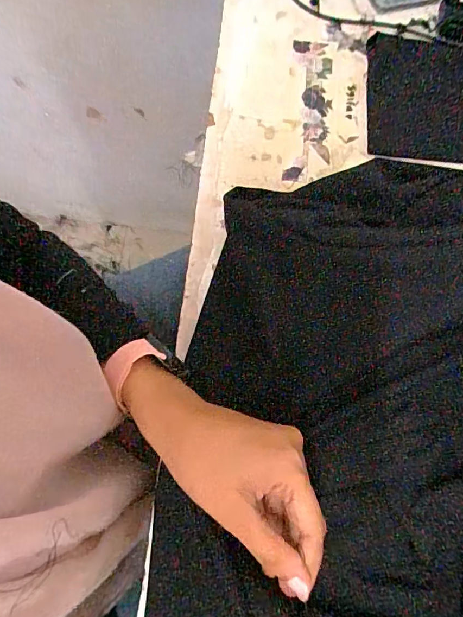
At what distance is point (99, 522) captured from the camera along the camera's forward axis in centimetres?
24.6

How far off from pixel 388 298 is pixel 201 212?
0.620 feet

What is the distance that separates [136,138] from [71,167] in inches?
3.57

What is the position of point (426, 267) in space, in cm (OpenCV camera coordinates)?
(16.5, -3.4, 33.4)

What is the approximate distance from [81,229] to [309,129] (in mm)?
302

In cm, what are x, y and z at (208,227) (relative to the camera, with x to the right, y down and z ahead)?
(-2.1, -7.6, 38.5)

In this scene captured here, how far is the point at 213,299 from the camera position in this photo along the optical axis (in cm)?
34.5

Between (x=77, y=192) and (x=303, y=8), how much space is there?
32.2cm

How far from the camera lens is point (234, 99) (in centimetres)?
43.0

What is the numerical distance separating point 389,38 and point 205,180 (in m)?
0.257

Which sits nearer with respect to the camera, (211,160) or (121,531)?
(121,531)

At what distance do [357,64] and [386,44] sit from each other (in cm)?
3.8

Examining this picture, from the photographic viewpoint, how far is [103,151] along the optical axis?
0.439 metres

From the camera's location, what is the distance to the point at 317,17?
44.9cm

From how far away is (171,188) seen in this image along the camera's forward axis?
474 millimetres

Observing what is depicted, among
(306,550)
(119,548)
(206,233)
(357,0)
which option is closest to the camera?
(306,550)

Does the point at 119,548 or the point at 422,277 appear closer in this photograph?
the point at 119,548

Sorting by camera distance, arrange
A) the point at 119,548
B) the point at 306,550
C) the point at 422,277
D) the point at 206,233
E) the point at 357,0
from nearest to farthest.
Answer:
1. the point at 306,550
2. the point at 119,548
3. the point at 422,277
4. the point at 206,233
5. the point at 357,0

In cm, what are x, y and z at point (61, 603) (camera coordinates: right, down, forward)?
(-8.8, 15.2, 20.7)

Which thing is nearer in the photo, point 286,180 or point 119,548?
point 119,548

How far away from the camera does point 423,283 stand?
1.121 ft

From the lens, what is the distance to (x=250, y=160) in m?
0.405

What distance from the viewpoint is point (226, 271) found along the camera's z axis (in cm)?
34.0
